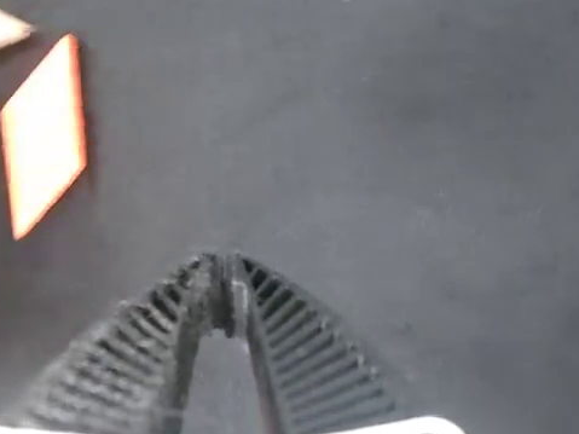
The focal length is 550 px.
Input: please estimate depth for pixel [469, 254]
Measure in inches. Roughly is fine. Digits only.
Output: 9
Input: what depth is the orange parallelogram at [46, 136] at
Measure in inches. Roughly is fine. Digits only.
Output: 8
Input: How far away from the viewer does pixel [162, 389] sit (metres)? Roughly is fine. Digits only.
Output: 0.09
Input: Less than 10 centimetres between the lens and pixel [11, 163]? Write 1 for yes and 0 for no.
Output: 0
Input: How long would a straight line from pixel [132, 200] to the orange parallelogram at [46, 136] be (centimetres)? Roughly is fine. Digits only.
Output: 4
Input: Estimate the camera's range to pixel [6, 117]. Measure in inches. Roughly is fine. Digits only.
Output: 8
